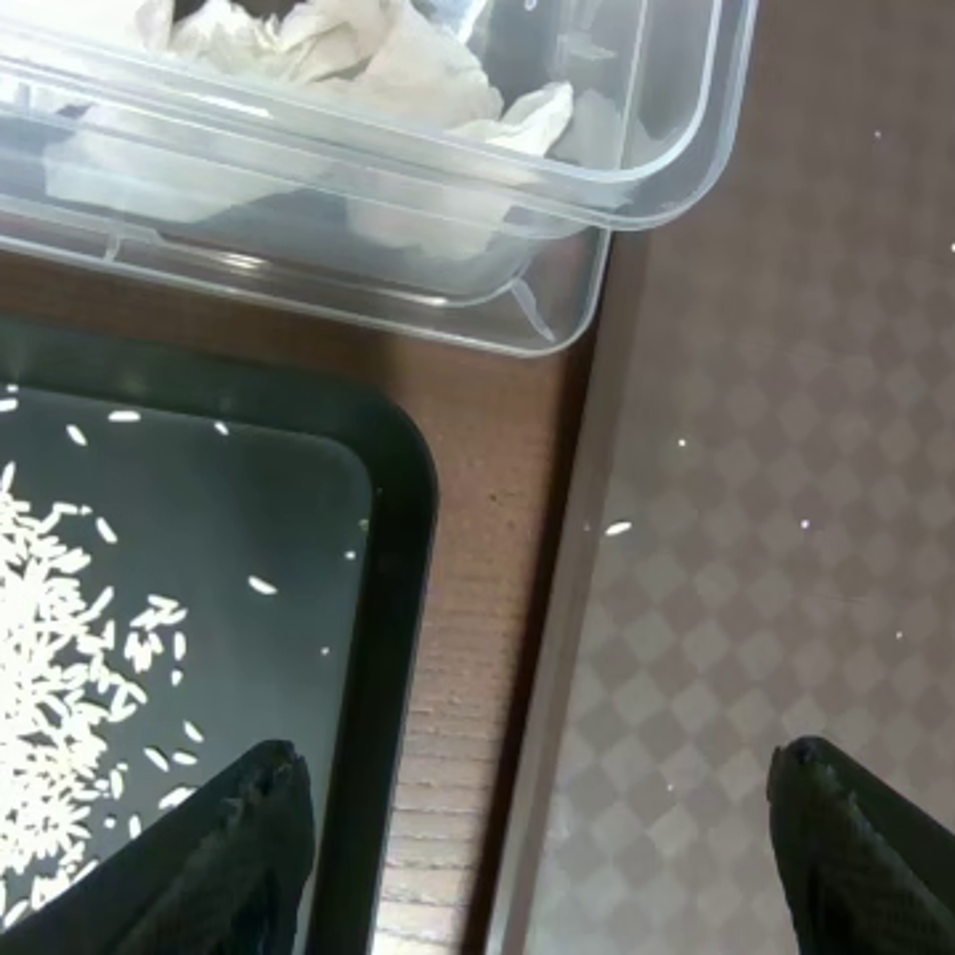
1. Estimate the distance between the fingertips and the shallow black rectangular tray located at <290, 500>.
Options: 138 millimetres | 252 millimetres
138 millimetres
